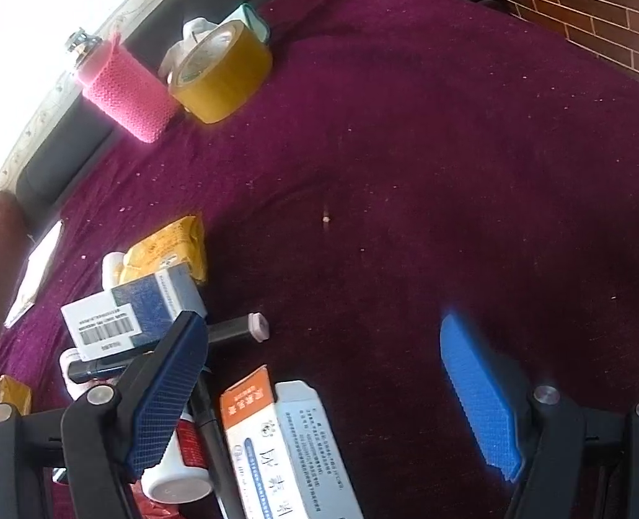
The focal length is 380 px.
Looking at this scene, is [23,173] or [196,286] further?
[23,173]

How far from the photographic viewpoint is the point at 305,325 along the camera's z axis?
0.556 ft

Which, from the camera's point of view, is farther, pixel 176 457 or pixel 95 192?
pixel 95 192

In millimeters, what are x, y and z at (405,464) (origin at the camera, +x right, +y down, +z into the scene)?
(29, 71, 115)

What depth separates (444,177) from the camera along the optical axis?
0.525 feet

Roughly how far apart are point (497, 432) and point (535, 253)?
0.07m

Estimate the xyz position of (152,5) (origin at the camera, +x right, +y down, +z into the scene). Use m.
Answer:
(-0.692, -1.008, 1.187)

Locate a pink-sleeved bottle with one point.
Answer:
(125, 92)

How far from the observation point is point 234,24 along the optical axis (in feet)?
1.07

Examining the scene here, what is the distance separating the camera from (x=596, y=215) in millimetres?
110

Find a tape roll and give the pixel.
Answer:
(224, 73)

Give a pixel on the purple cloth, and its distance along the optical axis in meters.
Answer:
[466,154], 0.158 meters

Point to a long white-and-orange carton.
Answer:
[305,488]

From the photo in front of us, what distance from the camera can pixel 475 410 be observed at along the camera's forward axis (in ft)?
0.28

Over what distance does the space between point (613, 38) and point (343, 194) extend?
2.544 feet

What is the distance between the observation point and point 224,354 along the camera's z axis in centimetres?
18.6

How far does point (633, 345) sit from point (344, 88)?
22.6 centimetres

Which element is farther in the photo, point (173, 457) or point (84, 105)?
point (84, 105)

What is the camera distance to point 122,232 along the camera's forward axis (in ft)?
1.19

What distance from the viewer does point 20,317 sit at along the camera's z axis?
512 mm

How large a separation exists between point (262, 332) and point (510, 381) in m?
0.12
